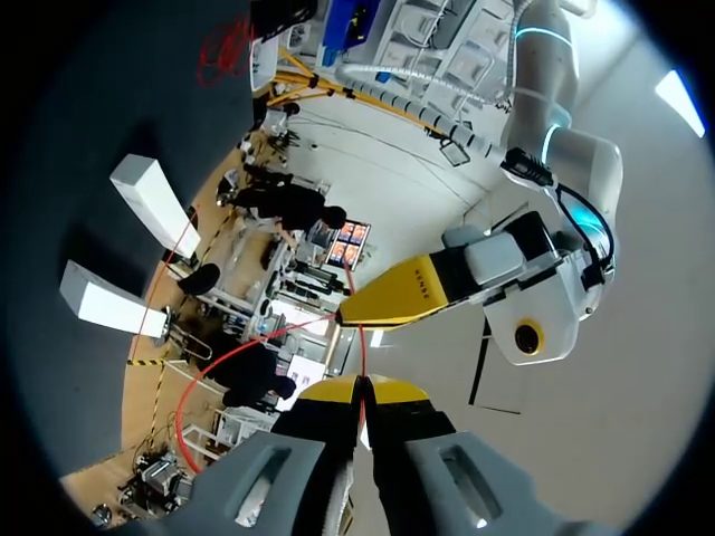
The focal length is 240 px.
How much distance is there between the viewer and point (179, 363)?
1.62m

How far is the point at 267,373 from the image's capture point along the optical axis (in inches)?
55.58

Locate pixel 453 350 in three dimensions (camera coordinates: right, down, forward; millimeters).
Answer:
(934, 802, 2244)

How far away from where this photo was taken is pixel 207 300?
2115 millimetres

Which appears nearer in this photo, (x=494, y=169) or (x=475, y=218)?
(x=494, y=169)

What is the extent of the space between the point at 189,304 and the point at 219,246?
0.68 metres

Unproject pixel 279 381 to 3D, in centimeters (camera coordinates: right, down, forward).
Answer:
(-61.9, 80.1, 153.8)

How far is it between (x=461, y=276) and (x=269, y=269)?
2000mm

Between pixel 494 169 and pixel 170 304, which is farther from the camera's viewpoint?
pixel 494 169

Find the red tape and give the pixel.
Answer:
[363, 352]

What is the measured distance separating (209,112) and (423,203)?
10.025ft

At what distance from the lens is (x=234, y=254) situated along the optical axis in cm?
235.8

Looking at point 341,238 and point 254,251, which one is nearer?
point 341,238

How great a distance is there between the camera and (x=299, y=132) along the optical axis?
2.45m

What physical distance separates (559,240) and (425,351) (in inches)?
113.46

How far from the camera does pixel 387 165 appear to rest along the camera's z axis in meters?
2.69

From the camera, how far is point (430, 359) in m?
2.59

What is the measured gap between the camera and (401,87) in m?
1.51
